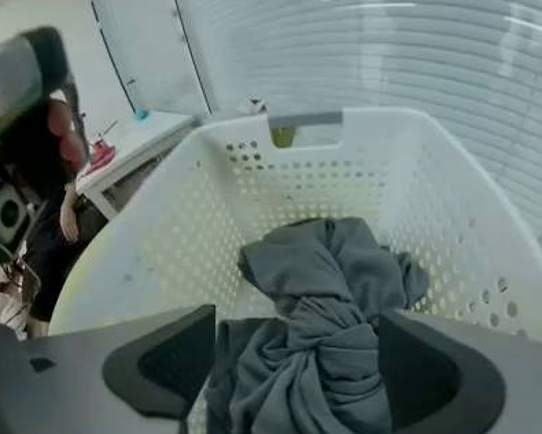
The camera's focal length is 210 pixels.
d(the white plastic basket at (471, 232), the surface at (390, 375)): 13.1 cm
range to the surface at (390, 375): 6.5 cm
Distance (the surface at (310, 19), the surface at (369, 37)): 12.8 cm
